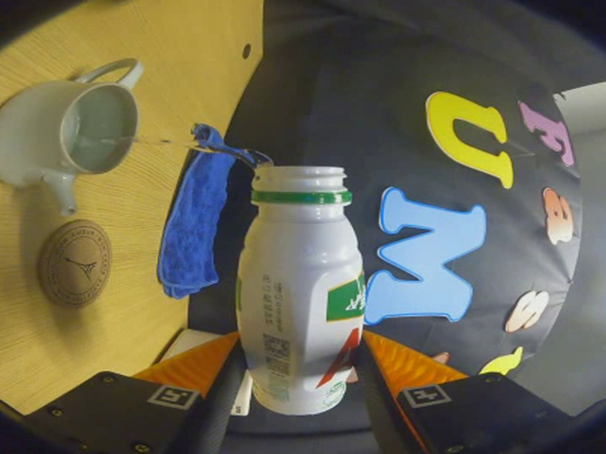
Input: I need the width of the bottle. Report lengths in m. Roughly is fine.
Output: 0.05
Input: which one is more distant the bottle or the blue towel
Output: blue towel
